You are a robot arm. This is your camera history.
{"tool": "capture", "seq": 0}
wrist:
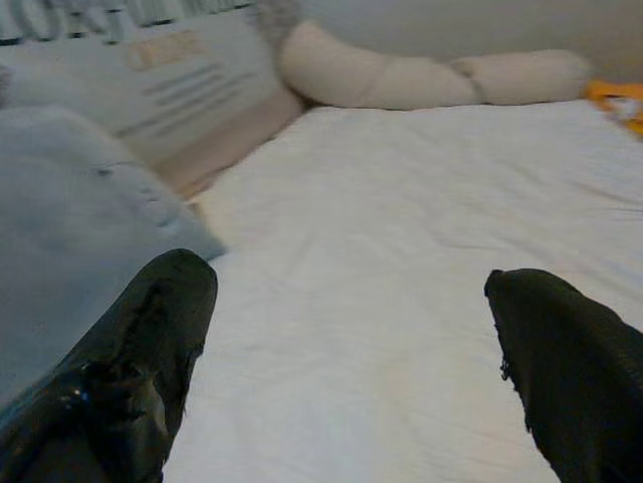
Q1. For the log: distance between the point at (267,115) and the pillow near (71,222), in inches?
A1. It comes to 24.9 inches.

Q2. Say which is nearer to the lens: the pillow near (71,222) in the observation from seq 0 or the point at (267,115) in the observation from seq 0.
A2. The nearer one is the pillow near (71,222) in the observation from seq 0.

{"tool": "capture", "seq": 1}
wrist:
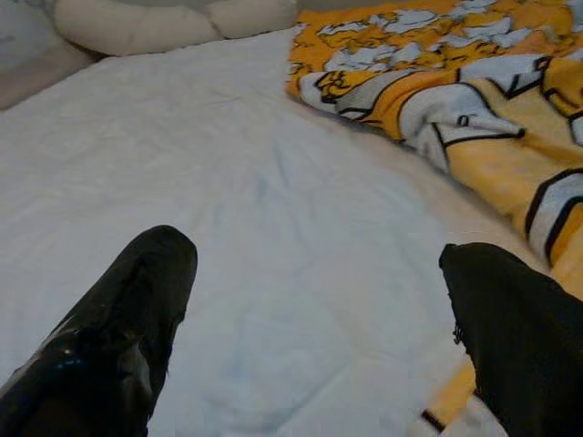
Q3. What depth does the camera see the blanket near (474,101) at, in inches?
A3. Somewhere near 14.9 inches.

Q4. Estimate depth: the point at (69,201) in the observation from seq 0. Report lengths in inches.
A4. Approximately 13.9 inches.

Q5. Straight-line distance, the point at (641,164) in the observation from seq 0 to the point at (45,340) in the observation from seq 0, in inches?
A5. Just about 31.2 inches.

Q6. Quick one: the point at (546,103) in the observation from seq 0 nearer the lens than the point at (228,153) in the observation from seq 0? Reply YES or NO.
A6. NO

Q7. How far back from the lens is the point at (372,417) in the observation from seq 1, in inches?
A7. I'd say 9.5 inches.

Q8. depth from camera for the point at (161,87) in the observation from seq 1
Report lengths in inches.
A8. About 33.6 inches.

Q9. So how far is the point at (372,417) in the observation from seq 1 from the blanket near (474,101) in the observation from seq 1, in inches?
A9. 12.3 inches

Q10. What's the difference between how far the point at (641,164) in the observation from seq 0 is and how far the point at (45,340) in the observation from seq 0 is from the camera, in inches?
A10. It's 11.8 inches deeper.

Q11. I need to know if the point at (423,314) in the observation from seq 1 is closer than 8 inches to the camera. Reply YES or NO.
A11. NO

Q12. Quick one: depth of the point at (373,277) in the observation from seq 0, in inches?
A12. Around 17.5 inches.

